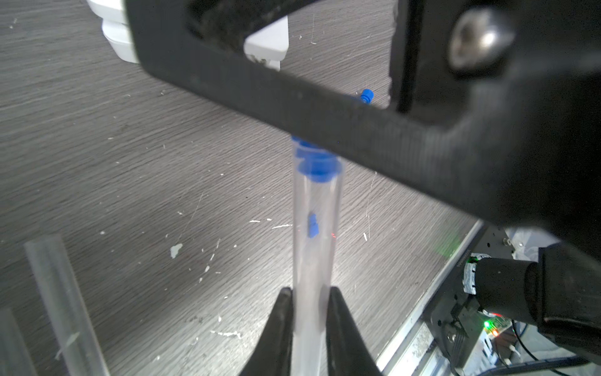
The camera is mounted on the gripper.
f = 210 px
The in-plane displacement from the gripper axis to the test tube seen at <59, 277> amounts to 16.3 centimeters to the left and 2.8 centimeters down.
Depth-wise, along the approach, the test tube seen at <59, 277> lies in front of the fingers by 3.6 centimeters.
